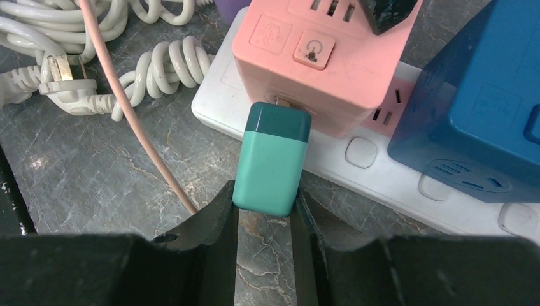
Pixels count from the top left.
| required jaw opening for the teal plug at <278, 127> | 2.7 cm |
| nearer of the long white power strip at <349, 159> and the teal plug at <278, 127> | the teal plug |
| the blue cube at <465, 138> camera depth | 9.1 cm |
